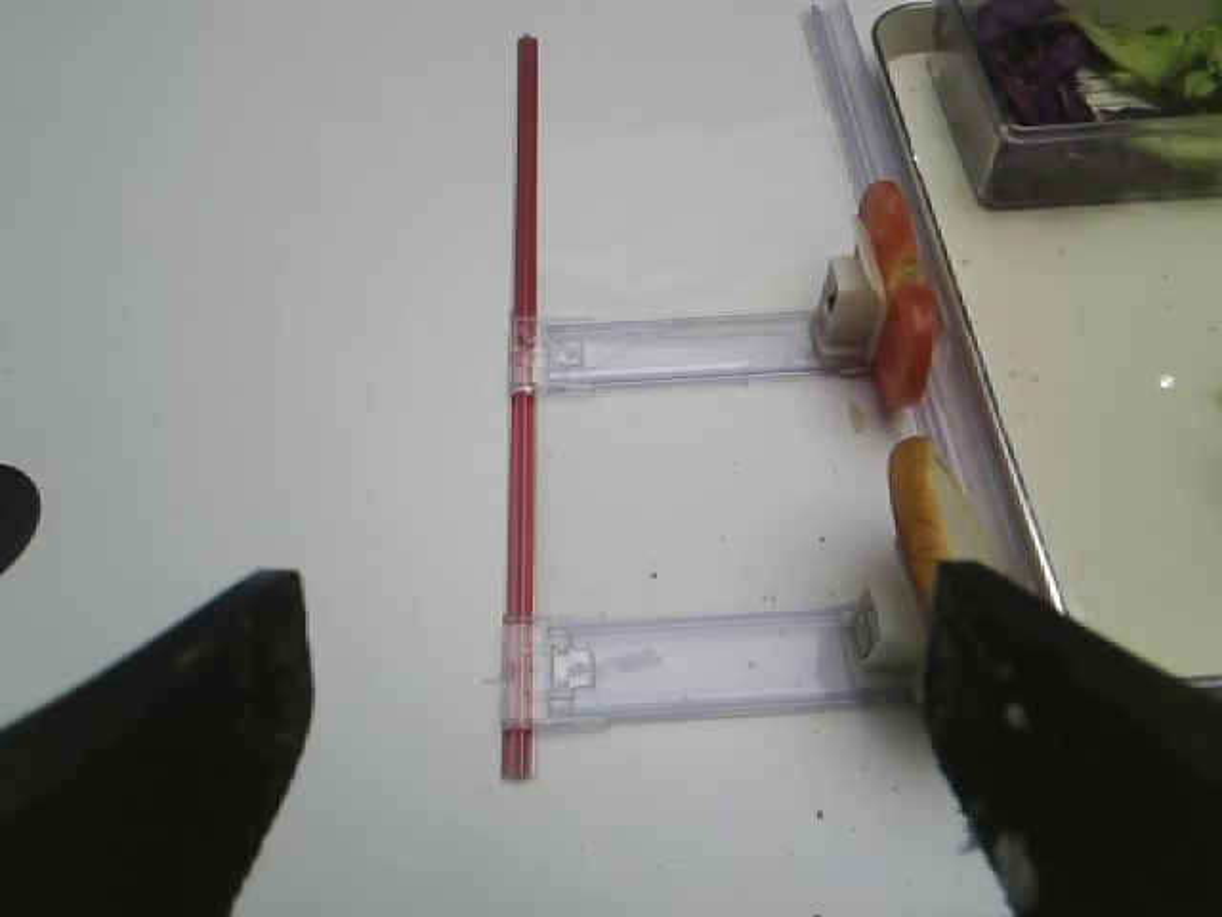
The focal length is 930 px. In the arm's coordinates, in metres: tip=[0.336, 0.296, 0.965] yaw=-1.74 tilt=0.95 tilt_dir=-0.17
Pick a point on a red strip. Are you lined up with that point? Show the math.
Red strip: at (520, 602)
Spot straight below the gripper: (614, 870)
Offset right in the image ≈ -0.034 m
Offset up in the image ≈ 0.090 m
Image right, in the arm's axes = (cos(yaw), sin(yaw)) = (cos(-1.74), sin(-1.74)) = (-0.168, -0.986)
Image up, in the arm's axes = (-sin(yaw), cos(yaw)) = (0.986, -0.168)
Move = offset right × image right + offset up × image up = -0.034 × (-0.168, -0.986) + 0.090 × (0.986, -0.168) = (0.094, 0.018) m
Goal = tip + move = (0.336, 0.296) + (0.094, 0.018) = (0.430, 0.314) m
Distance to move = √(0.094² + 0.018²) = 0.096 m
Lined up (within 0.02 m)? 0.096 ≥ 0.02, so no
